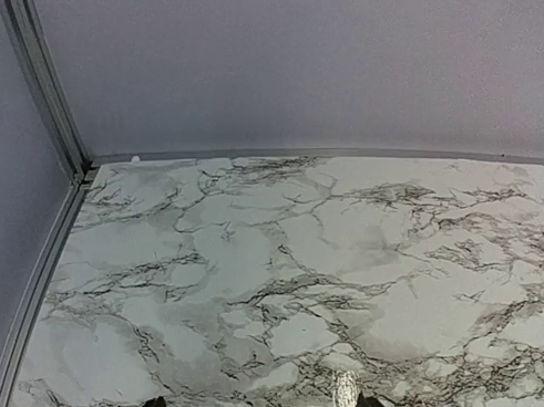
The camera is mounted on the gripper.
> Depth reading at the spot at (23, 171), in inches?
15.5
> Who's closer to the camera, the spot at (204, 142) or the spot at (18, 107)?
spot at (18, 107)
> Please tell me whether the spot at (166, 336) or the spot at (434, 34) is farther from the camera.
spot at (434, 34)
